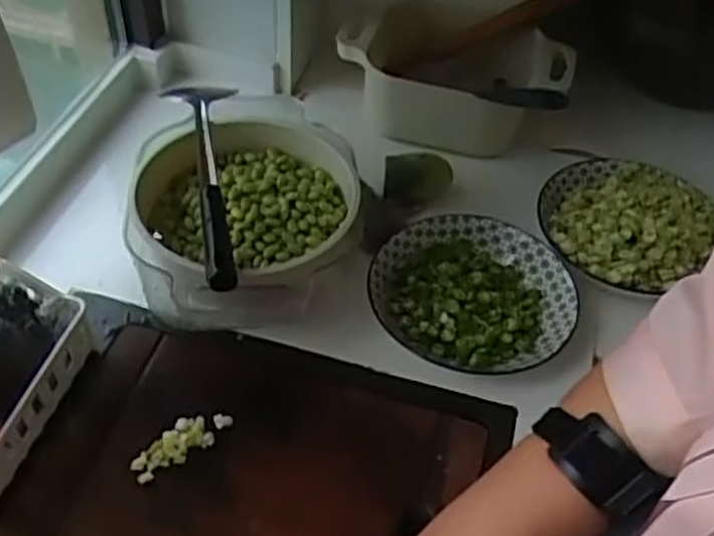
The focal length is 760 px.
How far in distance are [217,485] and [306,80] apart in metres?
0.554

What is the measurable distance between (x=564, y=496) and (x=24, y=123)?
0.477 meters

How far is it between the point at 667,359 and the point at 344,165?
44.1cm

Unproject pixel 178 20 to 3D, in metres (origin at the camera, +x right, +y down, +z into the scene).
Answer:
(-0.231, -0.321, 0.980)

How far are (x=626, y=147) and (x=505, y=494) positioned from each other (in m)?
0.698

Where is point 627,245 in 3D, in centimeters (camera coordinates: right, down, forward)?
(27.9, -2.3, 78.7)

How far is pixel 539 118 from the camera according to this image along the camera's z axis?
944mm

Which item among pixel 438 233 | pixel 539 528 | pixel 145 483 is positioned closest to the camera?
pixel 539 528

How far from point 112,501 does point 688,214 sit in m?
0.641

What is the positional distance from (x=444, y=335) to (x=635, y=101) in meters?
0.447

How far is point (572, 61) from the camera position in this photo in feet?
3.058

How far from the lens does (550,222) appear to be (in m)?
0.841

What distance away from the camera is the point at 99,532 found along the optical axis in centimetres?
60.0

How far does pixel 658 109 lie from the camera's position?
982mm

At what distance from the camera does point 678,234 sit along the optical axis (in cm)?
79.6

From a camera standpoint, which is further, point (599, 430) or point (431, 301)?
point (431, 301)

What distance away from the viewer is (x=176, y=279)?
665mm

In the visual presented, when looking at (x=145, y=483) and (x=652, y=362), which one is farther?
(x=145, y=483)

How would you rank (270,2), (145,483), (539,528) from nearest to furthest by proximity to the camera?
(539,528) < (145,483) < (270,2)

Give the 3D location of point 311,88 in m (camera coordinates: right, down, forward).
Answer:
(-0.060, -0.236, 0.996)

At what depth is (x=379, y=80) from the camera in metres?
0.899

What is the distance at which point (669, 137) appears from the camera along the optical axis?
1.012 meters

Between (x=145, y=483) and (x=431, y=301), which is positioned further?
(x=431, y=301)
